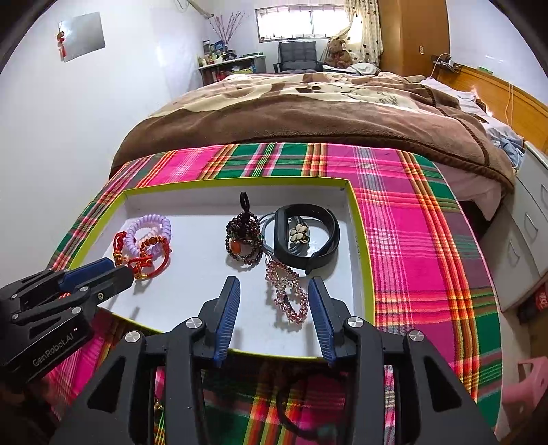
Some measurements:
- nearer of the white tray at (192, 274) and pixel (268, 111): white tray at (192, 274)
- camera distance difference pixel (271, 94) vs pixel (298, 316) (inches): 23.6
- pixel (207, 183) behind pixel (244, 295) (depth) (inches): 2.3
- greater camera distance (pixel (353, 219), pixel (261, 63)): pixel (261, 63)
